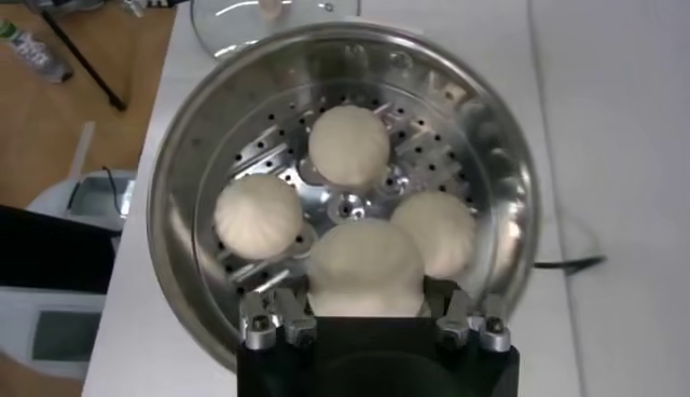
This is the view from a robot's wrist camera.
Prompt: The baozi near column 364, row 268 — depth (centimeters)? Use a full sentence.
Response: The estimated depth of the baozi near column 364, row 268 from the camera is 22.4 cm.

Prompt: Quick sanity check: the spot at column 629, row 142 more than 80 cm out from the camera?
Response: No.

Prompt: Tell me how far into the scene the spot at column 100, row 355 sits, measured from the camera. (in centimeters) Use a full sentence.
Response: In camera coordinates, the spot at column 100, row 355 has a depth of 43.1 cm.

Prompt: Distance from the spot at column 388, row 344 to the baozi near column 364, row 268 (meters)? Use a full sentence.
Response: Measured in 3D, the distance from the baozi near column 364, row 268 to the spot at column 388, row 344 is 0.077 m.

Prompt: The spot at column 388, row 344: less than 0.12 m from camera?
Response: No.

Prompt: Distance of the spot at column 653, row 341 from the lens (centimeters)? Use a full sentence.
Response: Measured from the camera, the spot at column 653, row 341 is 42.5 cm away.

